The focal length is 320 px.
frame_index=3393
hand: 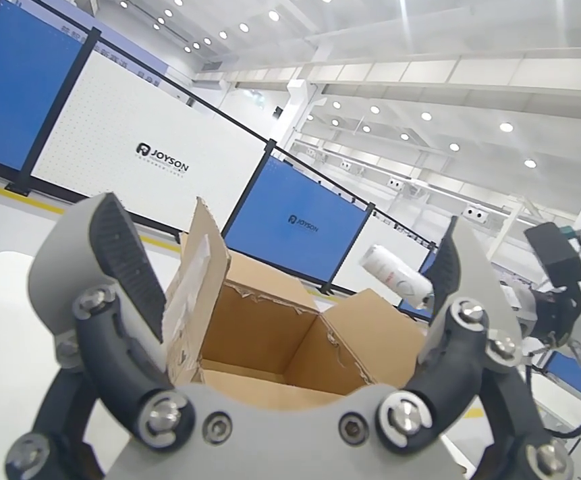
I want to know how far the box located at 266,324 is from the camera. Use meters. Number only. 0.63
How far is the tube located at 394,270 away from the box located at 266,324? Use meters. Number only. 0.31
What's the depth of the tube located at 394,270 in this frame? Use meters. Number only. 0.41
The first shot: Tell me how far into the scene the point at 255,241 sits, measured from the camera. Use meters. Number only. 3.10
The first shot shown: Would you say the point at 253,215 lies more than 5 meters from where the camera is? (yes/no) no
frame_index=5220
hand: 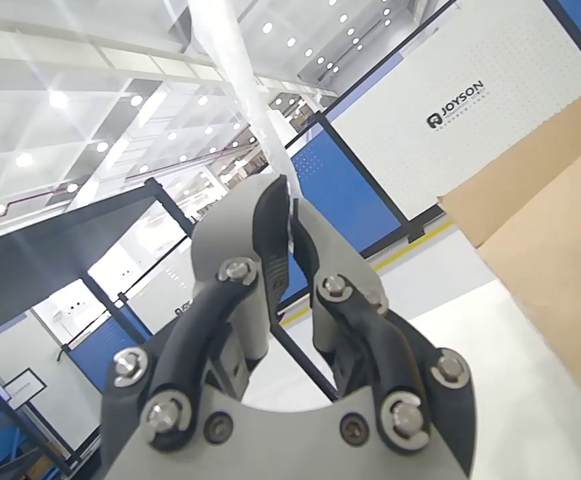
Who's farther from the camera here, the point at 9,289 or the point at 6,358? point at 6,358
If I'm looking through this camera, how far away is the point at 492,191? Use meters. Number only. 0.31
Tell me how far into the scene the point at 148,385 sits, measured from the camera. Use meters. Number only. 0.07
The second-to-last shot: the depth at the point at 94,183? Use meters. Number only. 2.25
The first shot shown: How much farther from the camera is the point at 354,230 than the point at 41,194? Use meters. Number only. 1.47
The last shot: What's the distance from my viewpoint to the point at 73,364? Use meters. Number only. 3.74
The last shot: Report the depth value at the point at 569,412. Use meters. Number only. 0.28
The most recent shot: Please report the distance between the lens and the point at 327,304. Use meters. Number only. 0.08
